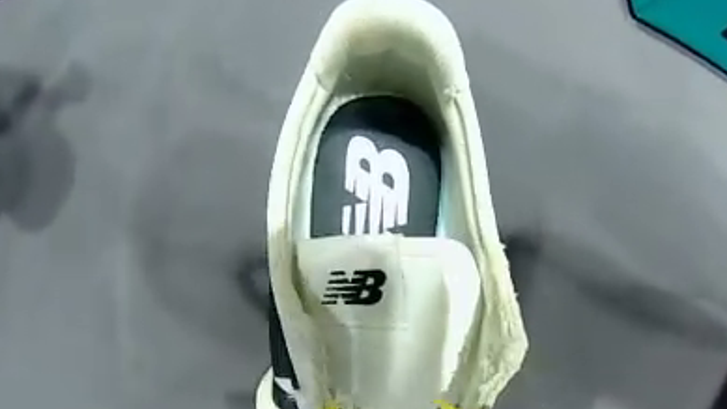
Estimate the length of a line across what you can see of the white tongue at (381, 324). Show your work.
Actual span ≈ 5.1 cm
Edge pixels: (314, 324), (471, 324)
Apparent span = 471 - 314 = 157 px
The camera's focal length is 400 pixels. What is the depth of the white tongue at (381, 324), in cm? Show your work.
Depth = focal length × actual span / apparent span = 400 × 5.1 / 157 = 13.0 cm
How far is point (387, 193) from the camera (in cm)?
16.7
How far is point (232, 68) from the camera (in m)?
0.209
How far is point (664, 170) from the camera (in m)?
0.244
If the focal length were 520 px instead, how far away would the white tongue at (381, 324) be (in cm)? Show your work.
Depth = focal length × actual span / apparent span = 520 × 5.1 / 157 = 16.9 cm
